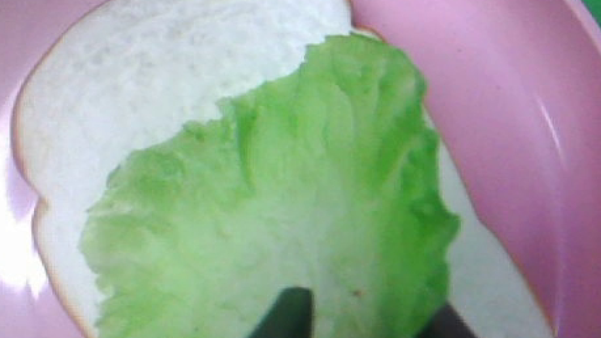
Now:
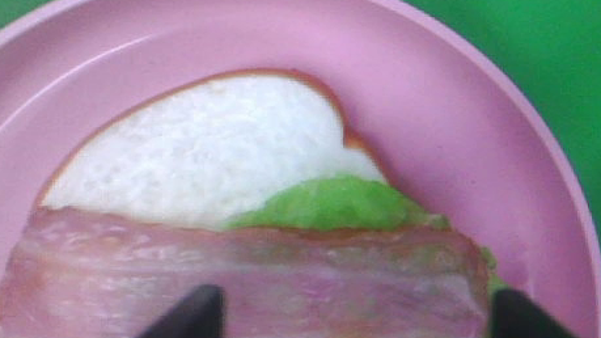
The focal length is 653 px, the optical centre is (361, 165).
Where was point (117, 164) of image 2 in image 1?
[107, 44]
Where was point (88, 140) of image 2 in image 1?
[77, 22]
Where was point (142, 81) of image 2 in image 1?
out of view
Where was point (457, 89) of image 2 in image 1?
out of view
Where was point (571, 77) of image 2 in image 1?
out of view
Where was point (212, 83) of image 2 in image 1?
out of view
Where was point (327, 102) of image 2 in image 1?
out of view
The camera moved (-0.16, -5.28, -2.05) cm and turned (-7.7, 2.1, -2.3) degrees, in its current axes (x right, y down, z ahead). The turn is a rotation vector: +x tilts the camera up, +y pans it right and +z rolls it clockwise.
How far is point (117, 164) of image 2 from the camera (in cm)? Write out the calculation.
Match in image 1: (107, 44)
Lens distortion: small
Without the rotation = (107, 44) rotated by (7.7, -2.1, 2.3) degrees = (76, -64)
Shift in y = -64 - 164 = -228 px
Pixels from centre = -64 - 165 = -229 px
Depth = (focal length · move down - pixels from centre · move ahead) / shift = (653 · (-5.28) - (-229) · (-2.05)) / (-228) = (-3447.84 - 469.45) / (-228) = -3917.29 / (-228) = 17.2 cm
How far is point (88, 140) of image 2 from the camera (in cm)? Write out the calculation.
Match in image 1: (77, 22)
Lens distortion: small
Without the rotation = (77, 22) rotated by (7.7, -2.1, 2.3) degrees = (44, -89)
Shift in y = -89 - 140 = -229 px
Pixels from centre = -89 - 165 = -254 px
Depth = (focal length · move down - pixels from centre · move ahead) / shift = (653 · (-5.28) - (-254) · (-2.05)) / (-229) = (-3447.84 - 520.7) / (-229) = -3968.54 / (-229) = 17.3 cm
